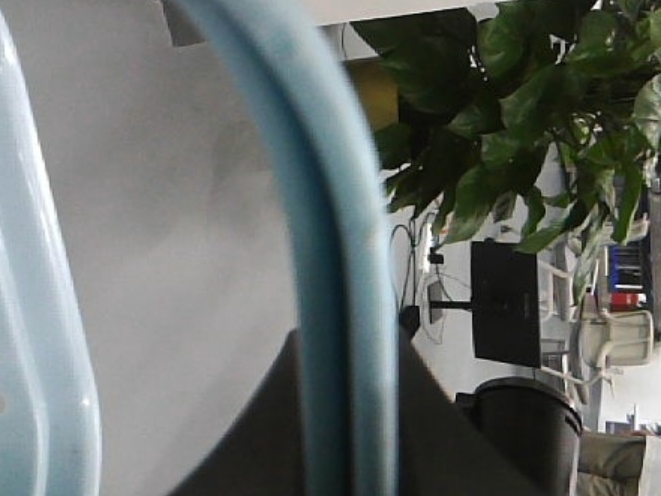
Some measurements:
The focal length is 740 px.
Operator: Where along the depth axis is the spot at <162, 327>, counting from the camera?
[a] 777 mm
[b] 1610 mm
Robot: [b] 1610 mm
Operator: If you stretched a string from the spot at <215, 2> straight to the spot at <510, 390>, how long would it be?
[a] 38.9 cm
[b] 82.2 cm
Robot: [a] 38.9 cm
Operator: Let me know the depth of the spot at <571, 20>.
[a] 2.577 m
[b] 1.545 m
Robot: [b] 1.545 m
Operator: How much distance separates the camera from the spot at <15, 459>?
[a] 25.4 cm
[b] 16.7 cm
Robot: [a] 25.4 cm
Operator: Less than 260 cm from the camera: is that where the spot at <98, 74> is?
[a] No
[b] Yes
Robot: [b] Yes
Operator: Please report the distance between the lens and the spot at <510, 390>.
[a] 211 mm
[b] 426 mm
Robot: [b] 426 mm
